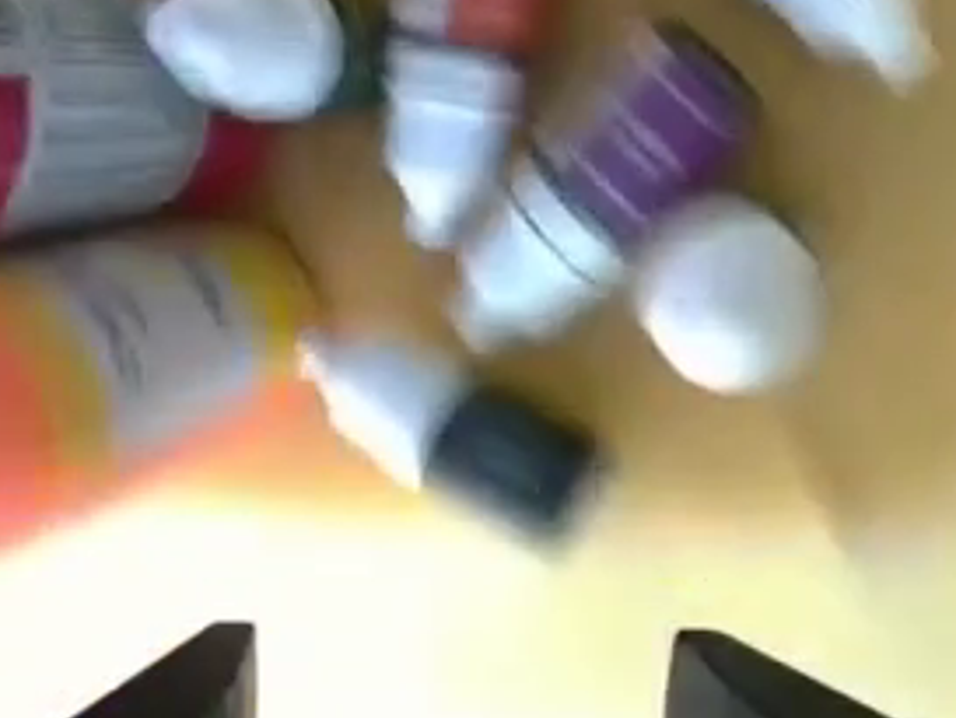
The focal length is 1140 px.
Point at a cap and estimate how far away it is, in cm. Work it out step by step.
Pixel: (733, 306)
Opposite edges: (660, 228), (799, 367)
Size in the image = √((799 - 660)² + (367 - 228)²) = 197 px
Actual size ≈ 2.6 cm
Distance from the camera = focal length · actual size / size in the image = 1140 · 2.6 / 197 = 15.0 cm
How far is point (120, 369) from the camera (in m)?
0.145
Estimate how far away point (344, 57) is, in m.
0.151
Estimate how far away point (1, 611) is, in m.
0.228
